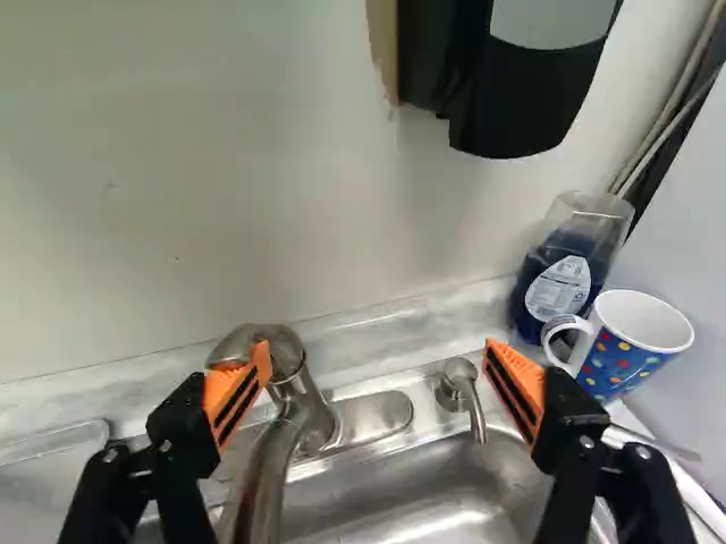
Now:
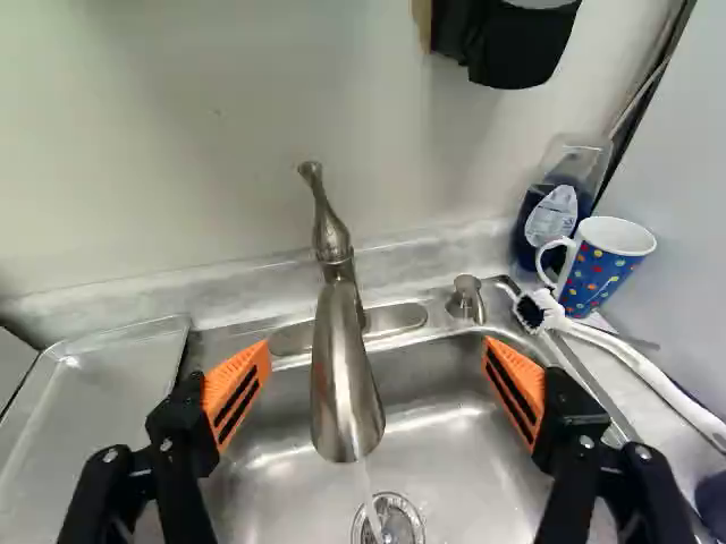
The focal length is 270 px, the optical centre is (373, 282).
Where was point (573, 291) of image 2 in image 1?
[591, 381]
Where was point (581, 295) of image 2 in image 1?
[601, 385]
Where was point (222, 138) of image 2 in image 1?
[123, 218]
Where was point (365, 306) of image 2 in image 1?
[335, 398]
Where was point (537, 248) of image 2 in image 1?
[542, 324]
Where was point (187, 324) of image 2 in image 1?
[107, 431]
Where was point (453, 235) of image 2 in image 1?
[439, 305]
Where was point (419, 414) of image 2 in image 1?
[408, 521]
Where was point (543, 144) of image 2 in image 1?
[543, 200]
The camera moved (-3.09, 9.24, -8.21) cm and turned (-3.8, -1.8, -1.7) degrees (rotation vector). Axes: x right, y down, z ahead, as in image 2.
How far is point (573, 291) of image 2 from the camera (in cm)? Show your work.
Match in image 1: (591, 381)
Lens distortion: small
Corrected for the turn = (591, 381) rotated by (3.8, 1.8, 1.7) degrees = (597, 370)
Disparity in y = 370 - 291 = 79 px
Pixels from centre = 370 - 282 = 88 px
Depth = (focal length * move down - pixels from centre * move ahead) / disparity = (270 * 9.24 - 88 * (-8.21)) / 79 = (2494.8 - (-722.48)) / 79 = 3217.28 / 79 = 40.7 cm
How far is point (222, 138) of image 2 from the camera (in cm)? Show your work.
Match in image 1: (123, 218)
Lens distortion: small
Corrected for the turn = (123, 218) rotated by (3.8, 1.8, 1.7) degrees = (136, 194)
Disparity in x = 136 - 222 = -86 px
Pixels from centre = 136 - 373 = -237 px
Depth = (focal length * move right - pixels from centre * move ahead) / disparity = (270 * (-3.09) - (-237) * (-8.21)) / (-86) = (-834.3 - 1945.77) / (-86) = -2780.07 / (-86) = 32.3 cm
